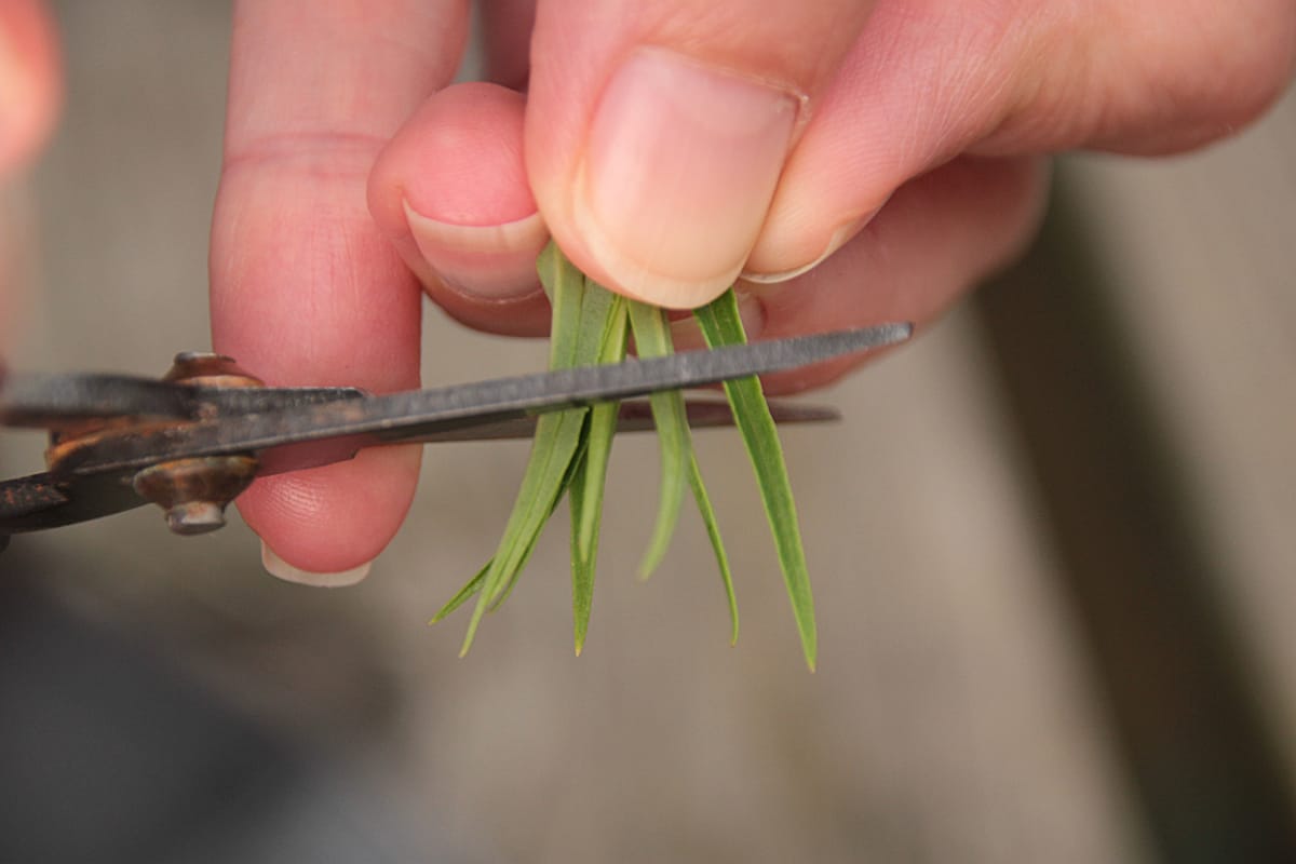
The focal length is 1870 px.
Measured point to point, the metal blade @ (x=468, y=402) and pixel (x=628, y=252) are 20mm apart.
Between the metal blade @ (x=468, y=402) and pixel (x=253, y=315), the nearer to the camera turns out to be the metal blade @ (x=468, y=402).
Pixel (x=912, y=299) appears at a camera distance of 190mm.
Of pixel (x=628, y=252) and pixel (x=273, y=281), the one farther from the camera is pixel (x=273, y=281).
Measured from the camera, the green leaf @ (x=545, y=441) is 133mm away.
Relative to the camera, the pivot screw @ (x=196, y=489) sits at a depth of 128mm.
